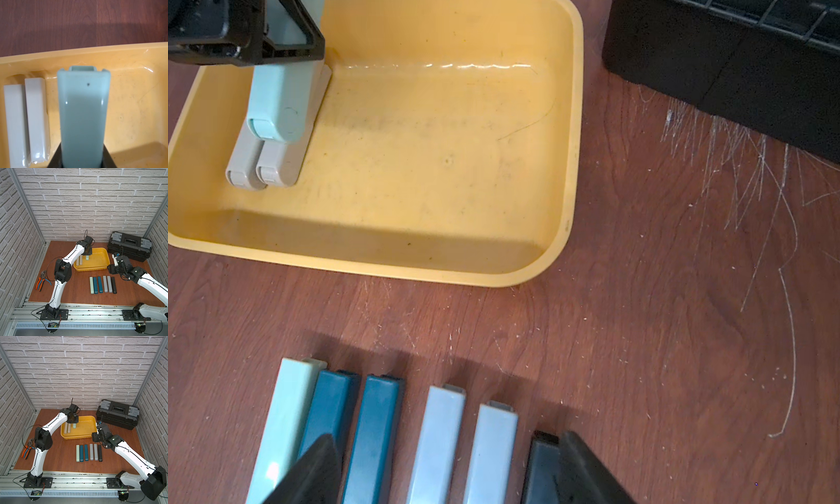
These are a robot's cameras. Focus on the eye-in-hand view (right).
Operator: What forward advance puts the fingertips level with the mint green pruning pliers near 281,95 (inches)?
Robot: 8.0 in.
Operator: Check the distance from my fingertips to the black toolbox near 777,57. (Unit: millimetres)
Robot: 316 mm.
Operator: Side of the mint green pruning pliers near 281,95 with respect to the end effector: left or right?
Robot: Left.
